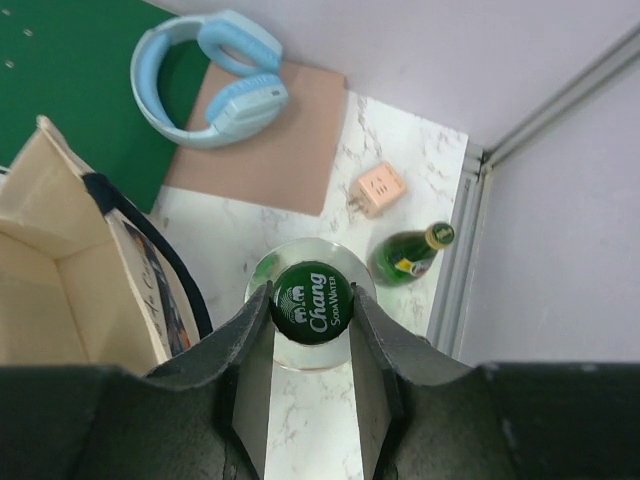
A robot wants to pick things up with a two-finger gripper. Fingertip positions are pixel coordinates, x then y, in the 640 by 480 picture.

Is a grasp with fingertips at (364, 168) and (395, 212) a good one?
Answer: Yes

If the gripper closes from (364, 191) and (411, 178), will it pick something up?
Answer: No

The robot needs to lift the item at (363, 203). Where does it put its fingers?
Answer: [[357, 173], [389, 215]]

